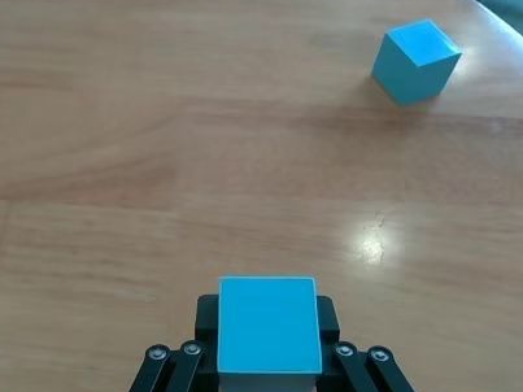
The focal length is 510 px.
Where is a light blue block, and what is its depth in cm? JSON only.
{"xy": [415, 61], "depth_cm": 26.3}
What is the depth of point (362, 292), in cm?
21.9
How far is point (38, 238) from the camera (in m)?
0.230
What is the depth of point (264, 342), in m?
0.140
